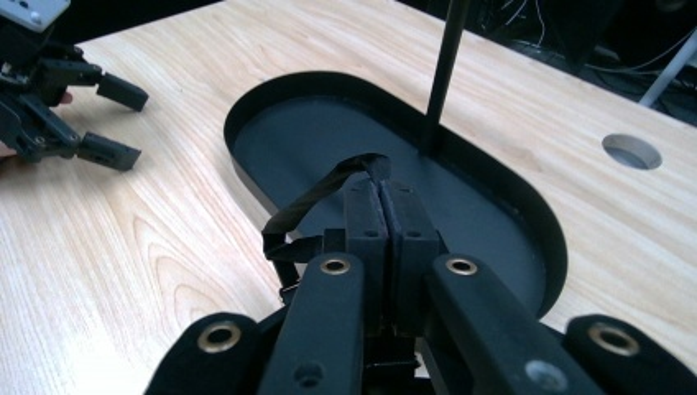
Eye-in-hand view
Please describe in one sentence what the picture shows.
A black robotic gripper holding a thin, dark, strap-like item is positioned in front of a black oval tray on a light wooden table, with part of another gripper visible at the left.
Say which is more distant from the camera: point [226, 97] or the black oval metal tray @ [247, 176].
Point [226, 97]
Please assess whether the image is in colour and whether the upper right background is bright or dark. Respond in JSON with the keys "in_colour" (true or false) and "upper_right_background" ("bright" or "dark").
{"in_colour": true, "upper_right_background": "dark"}
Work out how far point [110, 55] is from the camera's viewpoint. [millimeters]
432 mm
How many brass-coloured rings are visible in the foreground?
Four rings
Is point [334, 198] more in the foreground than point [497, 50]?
Yes
